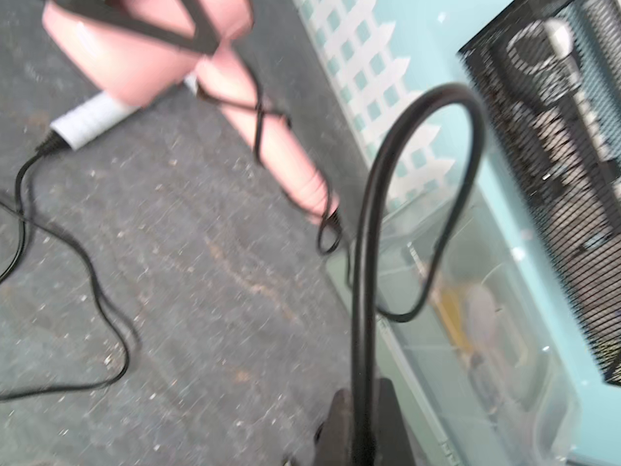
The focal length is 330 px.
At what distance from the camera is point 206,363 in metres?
0.458

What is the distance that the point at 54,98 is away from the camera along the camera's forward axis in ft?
1.448

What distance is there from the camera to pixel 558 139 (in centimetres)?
29.0

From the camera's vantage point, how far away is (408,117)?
0.089 m

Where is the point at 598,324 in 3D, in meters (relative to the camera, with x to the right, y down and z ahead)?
(0.297, 0.088, 0.303)

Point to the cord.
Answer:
(362,257)

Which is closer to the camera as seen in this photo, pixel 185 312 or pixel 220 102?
pixel 220 102

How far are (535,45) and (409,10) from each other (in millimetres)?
291

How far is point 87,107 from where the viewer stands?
424 mm

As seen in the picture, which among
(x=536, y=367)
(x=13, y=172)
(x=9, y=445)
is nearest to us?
(x=9, y=445)

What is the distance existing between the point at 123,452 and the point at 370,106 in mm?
616

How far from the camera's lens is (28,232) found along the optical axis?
40.6cm

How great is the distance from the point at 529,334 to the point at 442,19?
46.7cm

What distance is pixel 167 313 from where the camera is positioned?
0.450 metres

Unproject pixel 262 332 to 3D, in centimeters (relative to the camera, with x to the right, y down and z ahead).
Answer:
(-6.7, 13.4, 49.9)

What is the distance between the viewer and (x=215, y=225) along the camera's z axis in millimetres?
497

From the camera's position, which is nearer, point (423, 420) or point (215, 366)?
point (215, 366)

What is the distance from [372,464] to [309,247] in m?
0.487
